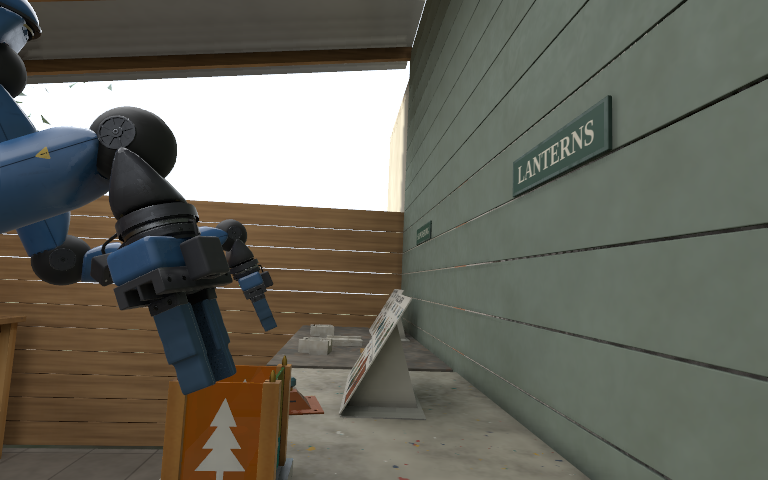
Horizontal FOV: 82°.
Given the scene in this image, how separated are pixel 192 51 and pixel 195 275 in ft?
10.621

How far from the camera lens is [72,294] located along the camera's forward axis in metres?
2.948

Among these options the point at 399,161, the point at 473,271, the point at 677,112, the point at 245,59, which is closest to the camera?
the point at 677,112

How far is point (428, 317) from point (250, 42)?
226.0 centimetres

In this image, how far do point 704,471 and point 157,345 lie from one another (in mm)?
3135

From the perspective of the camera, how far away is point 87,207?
9.871ft

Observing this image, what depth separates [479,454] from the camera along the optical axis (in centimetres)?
78.7

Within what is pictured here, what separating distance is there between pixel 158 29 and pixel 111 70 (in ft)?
1.846

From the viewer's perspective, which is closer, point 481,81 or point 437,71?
point 481,81

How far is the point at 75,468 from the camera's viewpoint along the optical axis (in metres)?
2.575

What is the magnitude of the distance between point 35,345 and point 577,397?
340.2cm

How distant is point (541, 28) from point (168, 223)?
3.055 feet

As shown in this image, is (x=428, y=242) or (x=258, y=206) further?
(x=258, y=206)

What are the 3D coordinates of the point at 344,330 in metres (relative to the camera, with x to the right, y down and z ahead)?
(-0.242, 0.554, 2.709)

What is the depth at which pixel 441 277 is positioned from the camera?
187.4cm

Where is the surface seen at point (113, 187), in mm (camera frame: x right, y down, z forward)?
(-233, -45, 381)

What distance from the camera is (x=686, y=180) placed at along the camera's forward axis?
54.3cm

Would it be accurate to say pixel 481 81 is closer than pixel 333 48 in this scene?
Yes

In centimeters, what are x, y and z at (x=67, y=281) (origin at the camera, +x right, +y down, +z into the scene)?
(-59.3, 7.8, 83.0)

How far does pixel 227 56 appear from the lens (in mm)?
3142

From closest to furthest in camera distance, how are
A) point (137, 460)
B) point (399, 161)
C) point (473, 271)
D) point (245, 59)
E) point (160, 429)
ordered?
1. point (473, 271)
2. point (137, 460)
3. point (160, 429)
4. point (245, 59)
5. point (399, 161)

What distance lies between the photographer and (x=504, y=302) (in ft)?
3.712

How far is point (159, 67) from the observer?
309.1cm
